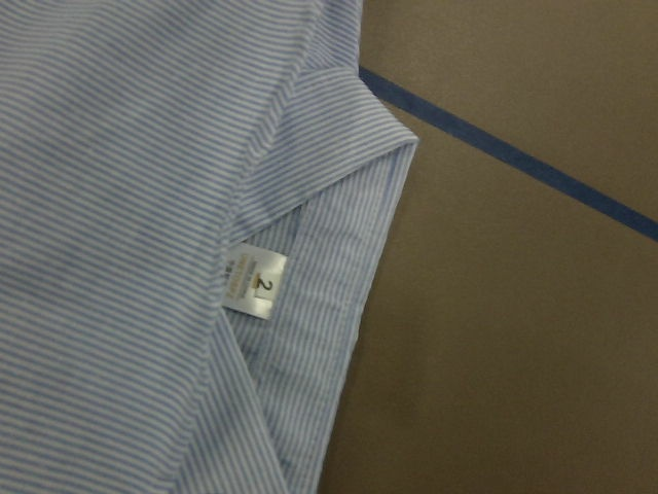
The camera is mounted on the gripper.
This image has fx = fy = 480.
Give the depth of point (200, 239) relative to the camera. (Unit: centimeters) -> 17.5 cm
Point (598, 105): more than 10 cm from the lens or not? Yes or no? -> Yes
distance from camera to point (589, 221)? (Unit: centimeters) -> 23.9 cm
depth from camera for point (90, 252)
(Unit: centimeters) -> 15.7 cm
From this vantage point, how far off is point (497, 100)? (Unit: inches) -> 9.2 in
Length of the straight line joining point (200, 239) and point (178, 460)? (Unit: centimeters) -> 7.5 cm
